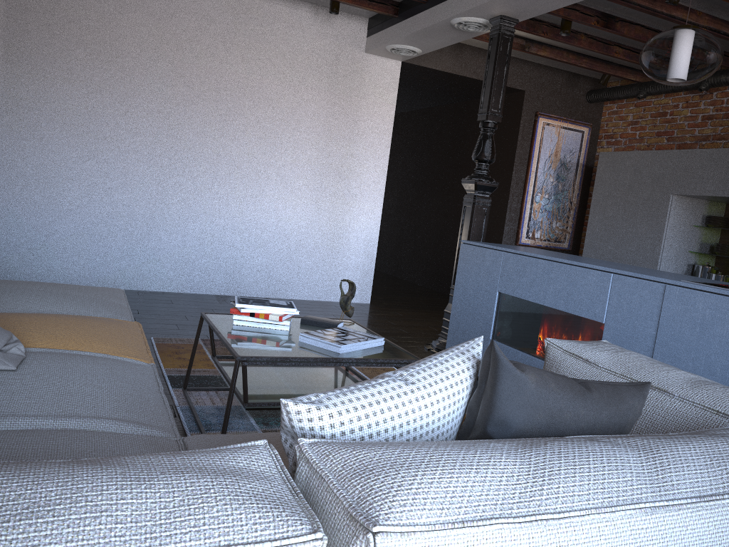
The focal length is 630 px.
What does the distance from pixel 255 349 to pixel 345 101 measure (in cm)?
414

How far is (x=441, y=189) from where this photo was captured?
27.0ft

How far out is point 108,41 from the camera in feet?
16.8

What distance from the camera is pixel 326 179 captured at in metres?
6.06

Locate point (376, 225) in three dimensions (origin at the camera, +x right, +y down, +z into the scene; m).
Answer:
(0.12, -0.52, 6.34)

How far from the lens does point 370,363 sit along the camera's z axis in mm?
2469

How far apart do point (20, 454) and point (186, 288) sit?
4.53 meters

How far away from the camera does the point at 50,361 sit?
73.1 inches

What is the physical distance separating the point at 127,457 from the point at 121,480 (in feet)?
0.29

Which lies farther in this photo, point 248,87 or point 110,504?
point 248,87

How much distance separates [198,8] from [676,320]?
455 cm

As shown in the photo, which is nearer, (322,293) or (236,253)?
(236,253)

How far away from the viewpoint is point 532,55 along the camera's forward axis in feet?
21.4

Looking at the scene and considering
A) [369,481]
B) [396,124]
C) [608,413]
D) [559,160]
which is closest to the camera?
[369,481]

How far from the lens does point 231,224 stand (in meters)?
5.76

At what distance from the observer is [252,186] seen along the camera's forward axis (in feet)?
19.0

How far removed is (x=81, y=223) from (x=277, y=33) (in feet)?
7.80

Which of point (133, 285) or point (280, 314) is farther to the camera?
point (133, 285)

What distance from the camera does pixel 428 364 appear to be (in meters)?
1.17

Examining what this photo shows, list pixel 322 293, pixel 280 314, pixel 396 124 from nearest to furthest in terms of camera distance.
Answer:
1. pixel 280 314
2. pixel 322 293
3. pixel 396 124

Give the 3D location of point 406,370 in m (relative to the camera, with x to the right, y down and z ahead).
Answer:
(0.08, 0.17, 1.14)

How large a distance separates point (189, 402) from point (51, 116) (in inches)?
133

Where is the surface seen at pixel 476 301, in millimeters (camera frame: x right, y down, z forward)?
(721, 154, 4059)
